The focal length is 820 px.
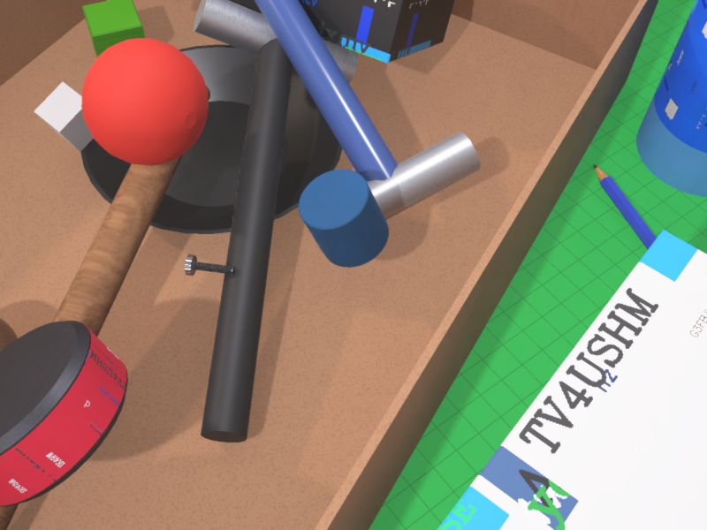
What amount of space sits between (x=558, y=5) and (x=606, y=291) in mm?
231

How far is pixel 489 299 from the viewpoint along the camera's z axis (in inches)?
18.01

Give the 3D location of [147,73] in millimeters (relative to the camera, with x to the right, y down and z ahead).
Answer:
(-108, -100, 428)

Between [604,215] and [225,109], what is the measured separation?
0.278 meters

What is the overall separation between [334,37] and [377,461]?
30.9 cm

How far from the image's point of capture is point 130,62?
0.429 m

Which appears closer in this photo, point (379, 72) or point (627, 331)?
point (627, 331)

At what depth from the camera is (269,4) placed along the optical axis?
529mm

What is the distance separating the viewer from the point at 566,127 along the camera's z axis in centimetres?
43.8

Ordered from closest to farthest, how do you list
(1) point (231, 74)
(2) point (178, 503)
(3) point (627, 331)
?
(3) point (627, 331) < (2) point (178, 503) < (1) point (231, 74)

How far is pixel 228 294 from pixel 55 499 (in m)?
0.141

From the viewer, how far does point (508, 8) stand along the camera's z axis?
642 millimetres

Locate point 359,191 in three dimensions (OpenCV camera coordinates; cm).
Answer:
(0.3, -4.0, 44.1)

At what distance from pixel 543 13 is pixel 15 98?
400 millimetres

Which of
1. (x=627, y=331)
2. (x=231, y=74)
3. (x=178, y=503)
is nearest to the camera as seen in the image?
(x=627, y=331)

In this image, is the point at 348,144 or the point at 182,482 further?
the point at 348,144

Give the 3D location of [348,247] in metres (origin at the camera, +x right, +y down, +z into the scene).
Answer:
(-0.003, -0.009, 0.449)

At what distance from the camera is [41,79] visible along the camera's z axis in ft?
2.011

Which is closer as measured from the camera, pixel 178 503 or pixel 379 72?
pixel 178 503

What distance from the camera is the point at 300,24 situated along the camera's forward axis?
52.3 cm

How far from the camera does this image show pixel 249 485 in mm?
439

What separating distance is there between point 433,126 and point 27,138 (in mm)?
289

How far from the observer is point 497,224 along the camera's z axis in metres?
0.548
